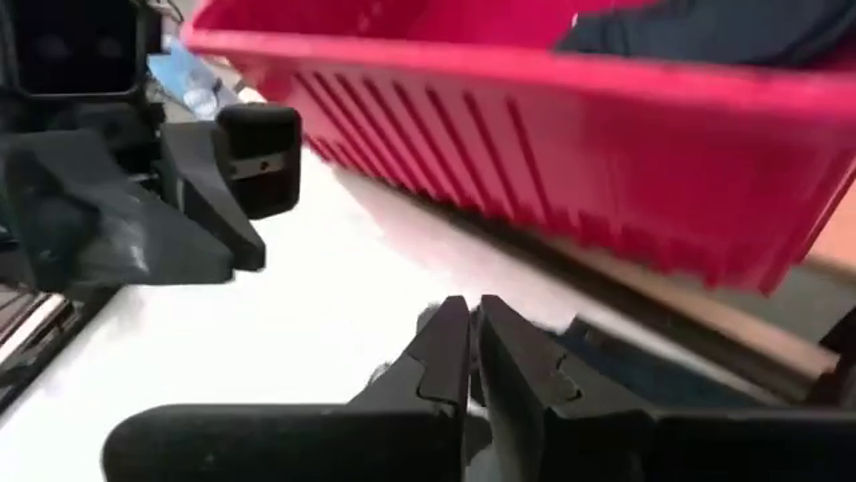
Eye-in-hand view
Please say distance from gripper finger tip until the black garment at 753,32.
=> 404 millimeters
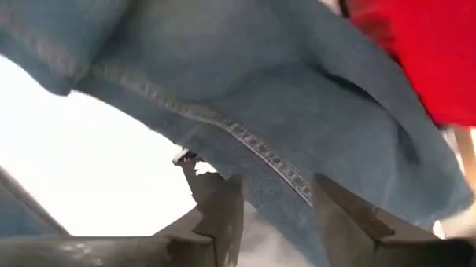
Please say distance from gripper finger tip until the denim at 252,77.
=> 132 millimeters
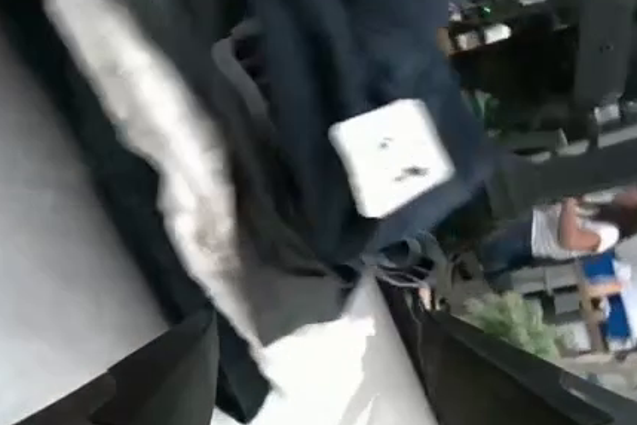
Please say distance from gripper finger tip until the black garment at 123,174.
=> 141 millimeters
